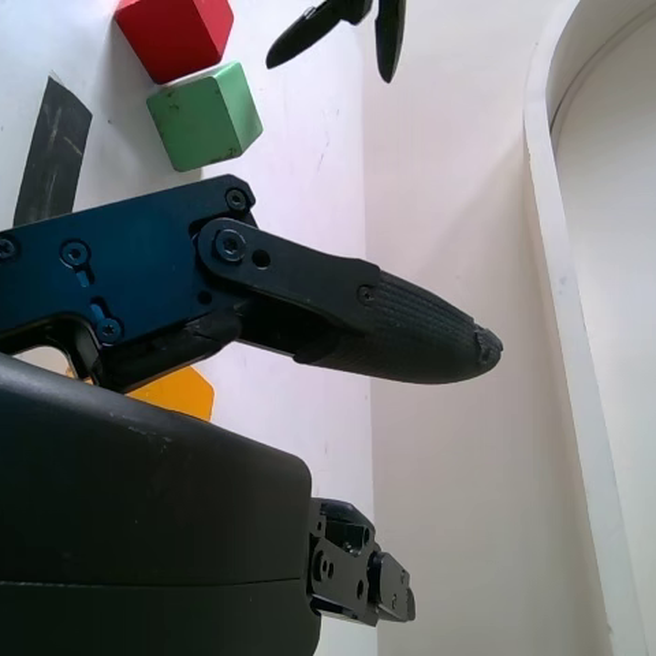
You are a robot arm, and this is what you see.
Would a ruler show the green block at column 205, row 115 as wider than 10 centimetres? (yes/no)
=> no
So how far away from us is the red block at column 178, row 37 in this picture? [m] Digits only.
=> 0.292
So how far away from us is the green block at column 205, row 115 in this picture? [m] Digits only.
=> 0.306
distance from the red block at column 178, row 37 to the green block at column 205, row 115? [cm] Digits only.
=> 4.2
